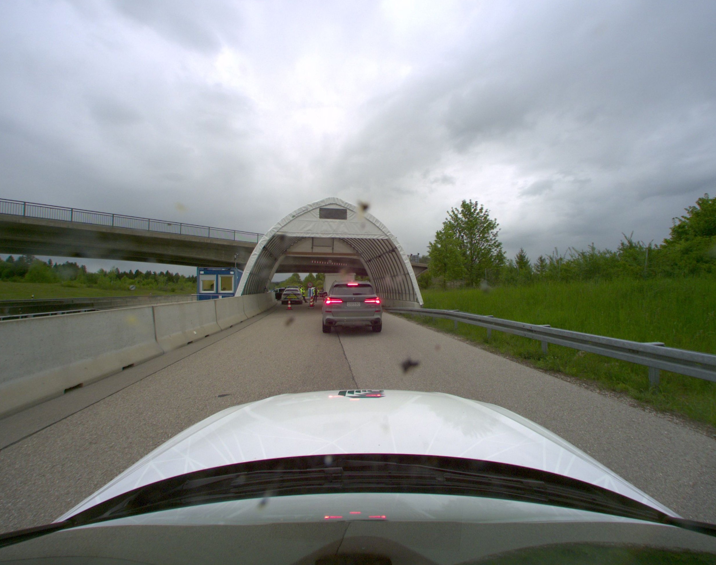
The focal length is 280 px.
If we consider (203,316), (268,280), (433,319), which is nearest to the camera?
(203,316)

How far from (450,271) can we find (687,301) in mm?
20353

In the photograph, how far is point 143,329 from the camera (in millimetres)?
6194

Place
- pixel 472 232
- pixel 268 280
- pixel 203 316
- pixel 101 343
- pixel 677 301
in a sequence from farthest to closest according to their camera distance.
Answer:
pixel 472 232
pixel 268 280
pixel 203 316
pixel 677 301
pixel 101 343

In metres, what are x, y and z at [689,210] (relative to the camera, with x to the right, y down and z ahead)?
(16.20, -3.48, 13.74)

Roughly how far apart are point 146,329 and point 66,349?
74.0 inches

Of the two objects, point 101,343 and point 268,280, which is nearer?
point 101,343

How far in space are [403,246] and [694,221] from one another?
13.6m

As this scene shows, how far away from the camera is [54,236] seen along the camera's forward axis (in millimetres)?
23463

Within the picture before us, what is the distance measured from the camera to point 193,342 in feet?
26.4

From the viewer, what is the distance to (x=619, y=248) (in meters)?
15.4

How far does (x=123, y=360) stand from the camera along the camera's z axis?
17.8ft

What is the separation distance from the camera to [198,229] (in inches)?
1110

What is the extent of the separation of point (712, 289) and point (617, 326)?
90.9 inches

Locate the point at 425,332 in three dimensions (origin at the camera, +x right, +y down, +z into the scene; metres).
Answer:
(2.19, 1.62, 9.10)

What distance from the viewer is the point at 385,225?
16.9 metres

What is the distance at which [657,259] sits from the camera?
11587 mm

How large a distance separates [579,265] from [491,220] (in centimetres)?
1767

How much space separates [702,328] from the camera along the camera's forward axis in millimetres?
5226

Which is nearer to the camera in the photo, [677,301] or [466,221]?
[677,301]

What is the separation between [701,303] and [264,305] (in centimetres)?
1885

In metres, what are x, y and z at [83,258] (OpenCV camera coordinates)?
(-31.50, -2.77, 32.10)

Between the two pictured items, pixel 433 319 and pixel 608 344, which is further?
pixel 433 319
